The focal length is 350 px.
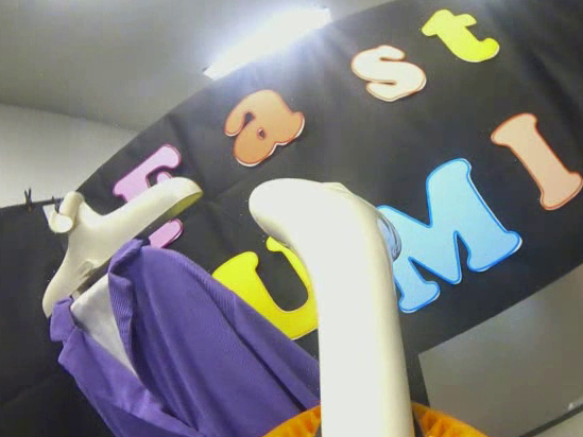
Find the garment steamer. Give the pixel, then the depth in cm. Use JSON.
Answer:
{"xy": [349, 347], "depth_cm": 10.9}

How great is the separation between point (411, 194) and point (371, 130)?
9.23 inches

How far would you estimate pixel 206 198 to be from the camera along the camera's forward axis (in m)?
1.02

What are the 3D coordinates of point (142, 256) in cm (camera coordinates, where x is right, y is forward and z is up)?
(-19.2, 41.5, -4.9)

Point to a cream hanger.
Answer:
[103,236]

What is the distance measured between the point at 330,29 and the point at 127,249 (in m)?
1.03

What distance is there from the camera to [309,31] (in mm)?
1037

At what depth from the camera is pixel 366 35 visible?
0.97 metres

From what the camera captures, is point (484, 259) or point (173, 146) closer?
point (484, 259)

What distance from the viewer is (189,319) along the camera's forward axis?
384 mm

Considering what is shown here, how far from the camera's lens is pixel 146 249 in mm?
420

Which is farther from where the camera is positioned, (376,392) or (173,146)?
(173,146)

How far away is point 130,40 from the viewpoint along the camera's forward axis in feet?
7.37

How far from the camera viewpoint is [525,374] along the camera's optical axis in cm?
32.9

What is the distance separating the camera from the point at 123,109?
3118 mm

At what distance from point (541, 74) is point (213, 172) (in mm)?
1041

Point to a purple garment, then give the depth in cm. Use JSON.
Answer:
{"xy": [199, 368], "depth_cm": 37.3}

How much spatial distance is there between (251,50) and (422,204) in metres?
2.87

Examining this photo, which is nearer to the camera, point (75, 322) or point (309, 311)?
point (75, 322)

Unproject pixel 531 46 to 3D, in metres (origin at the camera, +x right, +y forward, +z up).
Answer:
(0.689, 0.768, 0.661)
